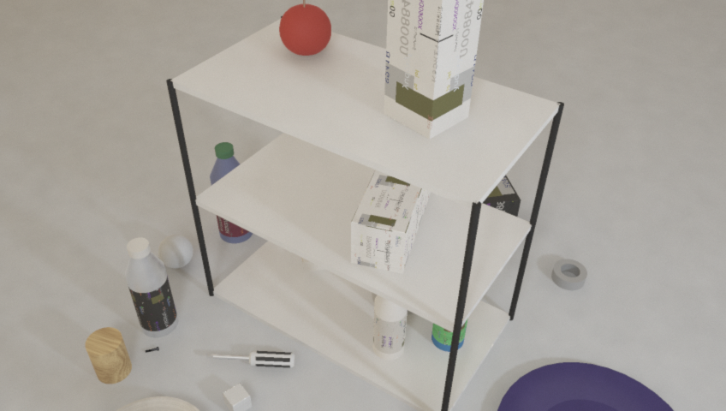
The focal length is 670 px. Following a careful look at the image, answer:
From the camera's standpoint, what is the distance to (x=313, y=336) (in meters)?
1.020

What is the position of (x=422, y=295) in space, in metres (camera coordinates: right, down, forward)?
(0.073, 0.111, 0.827)

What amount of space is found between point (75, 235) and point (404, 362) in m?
0.638

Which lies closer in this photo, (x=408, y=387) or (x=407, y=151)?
(x=407, y=151)

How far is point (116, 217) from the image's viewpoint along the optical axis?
4.061 ft

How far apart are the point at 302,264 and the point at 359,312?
0.144 m

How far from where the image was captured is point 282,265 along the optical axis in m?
1.135

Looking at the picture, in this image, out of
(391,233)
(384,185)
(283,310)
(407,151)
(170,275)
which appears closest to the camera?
(407,151)

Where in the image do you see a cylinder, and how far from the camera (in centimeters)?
[109, 355], 92.4 centimeters

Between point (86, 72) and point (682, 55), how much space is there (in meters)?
1.517

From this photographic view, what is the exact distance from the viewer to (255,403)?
3.081 feet

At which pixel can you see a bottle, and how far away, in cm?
(150, 290), 96.1 cm

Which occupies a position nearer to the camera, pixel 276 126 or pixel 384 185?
pixel 276 126

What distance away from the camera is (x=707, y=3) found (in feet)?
6.575

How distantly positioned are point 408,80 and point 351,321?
450 mm

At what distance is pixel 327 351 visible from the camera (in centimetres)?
99.8

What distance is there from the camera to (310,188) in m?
0.986

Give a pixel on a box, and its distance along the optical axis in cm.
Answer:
(387, 223), 82.2 cm

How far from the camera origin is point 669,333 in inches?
41.07

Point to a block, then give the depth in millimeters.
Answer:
(237, 398), 914 millimeters

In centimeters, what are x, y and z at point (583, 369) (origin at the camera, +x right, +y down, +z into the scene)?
(32.0, 23.8, 97.3)
